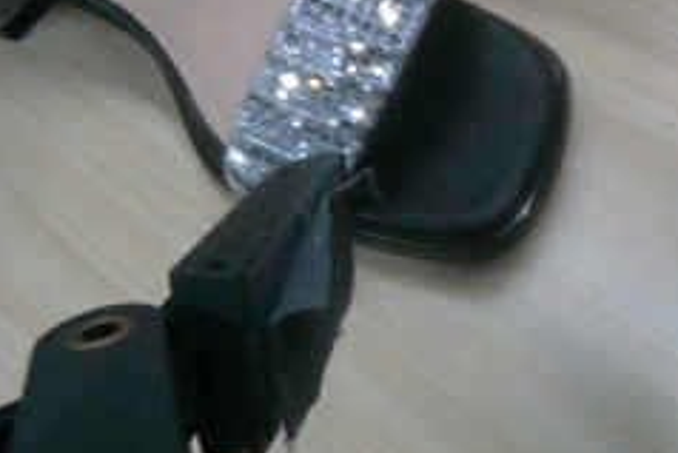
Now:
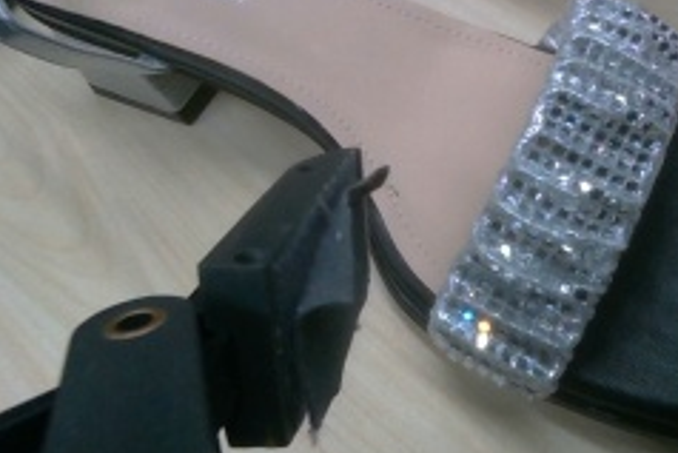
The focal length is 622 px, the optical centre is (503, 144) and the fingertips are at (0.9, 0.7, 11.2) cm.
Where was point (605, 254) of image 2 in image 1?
[368, 92]
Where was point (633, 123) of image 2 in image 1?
out of view
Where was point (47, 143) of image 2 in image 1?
out of view
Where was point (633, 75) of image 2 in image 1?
out of view
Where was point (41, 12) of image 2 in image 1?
out of view
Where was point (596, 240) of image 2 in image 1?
[359, 79]
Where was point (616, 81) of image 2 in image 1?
out of view
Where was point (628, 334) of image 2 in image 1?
[406, 176]
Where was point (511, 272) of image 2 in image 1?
[285, 108]
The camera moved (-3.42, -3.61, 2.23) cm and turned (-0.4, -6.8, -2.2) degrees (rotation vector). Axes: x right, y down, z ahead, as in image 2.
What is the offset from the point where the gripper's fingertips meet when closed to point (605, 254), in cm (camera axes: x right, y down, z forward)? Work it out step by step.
Same point in image 1: (368, 92)
Lens distortion: small
Corrected for the turn = (368, 92) rotated by (0.4, 6.8, 2.2) degrees = (446, 85)
Parallax in y = 85 - 254 = -169 px
Pixels from centre = 85 - 144 = -59 px
Depth = (focal length * move down - pixels from centre * move ahead) / parallax = (622 * (-3.61) - (-59) * 2.23) / (-169) = (-2245.42 - (-131.57)) / (-169) = -2113.85 / (-169) = 12.5 cm
Right of the camera = (x - centre x) * depth / focal length = (605 - 503) * 12.5 / 622 = 2.0 cm
Down from the camera = (y - centre y) * depth / focal length = (254 - 144) * 12.5 / 622 = 2.2 cm
From the fingertips = (right, down, depth) - fingertips = (2.0, 2.2, 12.5) - (0.9, 0.7, 11.2) = (1.1, 1.5, 1.3) cm
Between the fingers? no
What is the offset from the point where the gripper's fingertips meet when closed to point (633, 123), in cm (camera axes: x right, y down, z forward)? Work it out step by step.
Same point in image 1: out of view, so can't triangulate
Depth by eye ≈ 12.7 cm
Right of the camera = (x - centre x) * depth / focal length = (633 - 503) * 12.7 / 622 = 2.7 cm
Down from the camera = (y - centre y) * depth / focal length = (123 - 144) * 12.7 / 622 = -0.4 cm
From the fingertips = (right, down, depth) - fingertips = (2.7, -0.4, 12.7) - (0.9, 0.7, 11.2) = (1.8, -1.1, 1.5) cm
Between the fingers? no
